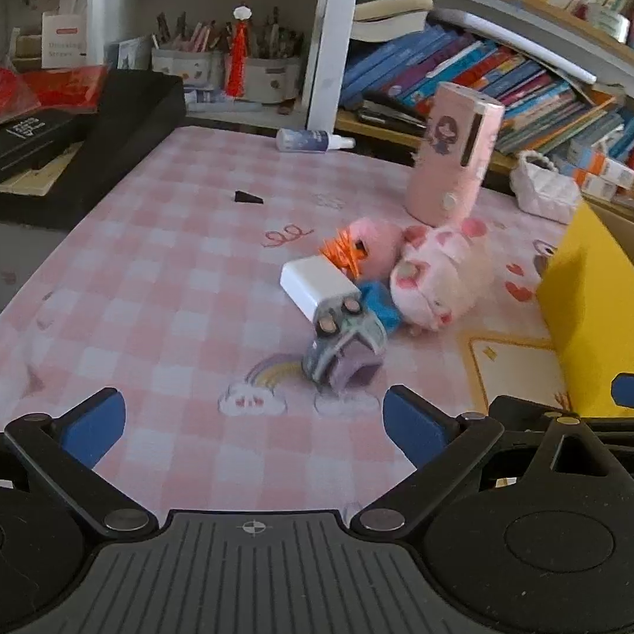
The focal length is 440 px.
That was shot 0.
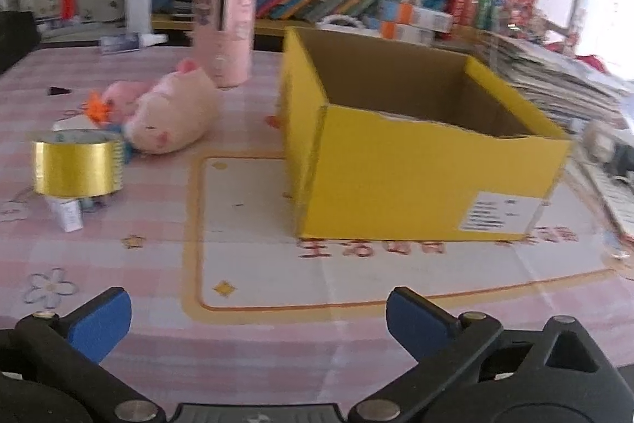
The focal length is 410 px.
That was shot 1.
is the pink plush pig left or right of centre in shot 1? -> Left.
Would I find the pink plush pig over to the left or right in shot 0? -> Right.
